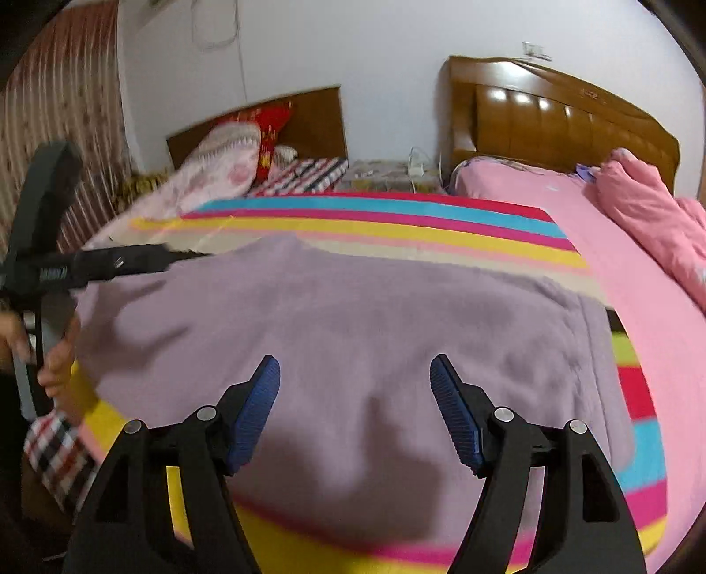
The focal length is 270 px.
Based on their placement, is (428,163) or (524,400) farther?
(428,163)

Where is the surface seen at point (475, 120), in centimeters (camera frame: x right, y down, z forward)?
(61.9, -87.0, 109.3)

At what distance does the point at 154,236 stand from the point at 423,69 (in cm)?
147.1

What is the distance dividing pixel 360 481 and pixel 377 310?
0.518 ft

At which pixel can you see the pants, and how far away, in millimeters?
(353, 335), 243 millimeters

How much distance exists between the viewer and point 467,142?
1171 millimetres

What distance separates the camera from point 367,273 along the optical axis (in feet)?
0.97

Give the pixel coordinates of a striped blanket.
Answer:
(397, 221)

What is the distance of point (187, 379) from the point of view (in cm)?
21.5

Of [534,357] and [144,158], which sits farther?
[144,158]

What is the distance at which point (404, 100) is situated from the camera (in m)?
1.22

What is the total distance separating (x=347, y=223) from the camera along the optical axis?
41.9cm

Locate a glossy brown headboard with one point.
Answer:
[560, 118]

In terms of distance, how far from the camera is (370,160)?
1500 mm

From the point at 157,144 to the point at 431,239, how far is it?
2509mm

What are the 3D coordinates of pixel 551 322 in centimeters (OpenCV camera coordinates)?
(19.2, 3.0, 21.6)

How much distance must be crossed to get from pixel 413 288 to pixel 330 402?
14.0cm

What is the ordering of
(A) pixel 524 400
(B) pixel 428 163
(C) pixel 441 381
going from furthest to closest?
(B) pixel 428 163
(A) pixel 524 400
(C) pixel 441 381

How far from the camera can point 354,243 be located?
0.37 m

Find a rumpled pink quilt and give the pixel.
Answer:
(653, 221)

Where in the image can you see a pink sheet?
(617, 273)

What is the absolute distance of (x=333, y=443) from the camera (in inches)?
6.62
